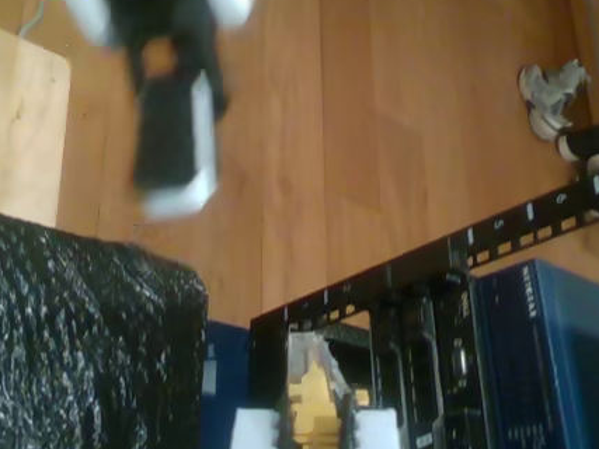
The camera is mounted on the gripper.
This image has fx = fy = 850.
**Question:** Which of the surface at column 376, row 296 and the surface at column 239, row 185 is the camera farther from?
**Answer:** The surface at column 239, row 185

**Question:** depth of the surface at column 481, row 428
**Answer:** 0.48 meters

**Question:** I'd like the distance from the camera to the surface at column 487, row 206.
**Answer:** 2.45 meters

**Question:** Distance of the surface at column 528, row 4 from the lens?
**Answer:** 3.04 meters

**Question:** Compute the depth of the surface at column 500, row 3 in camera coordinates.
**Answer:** 2.91 meters

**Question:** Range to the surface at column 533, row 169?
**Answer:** 2.69 meters

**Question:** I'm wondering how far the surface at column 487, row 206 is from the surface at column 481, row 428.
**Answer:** 2.02 meters

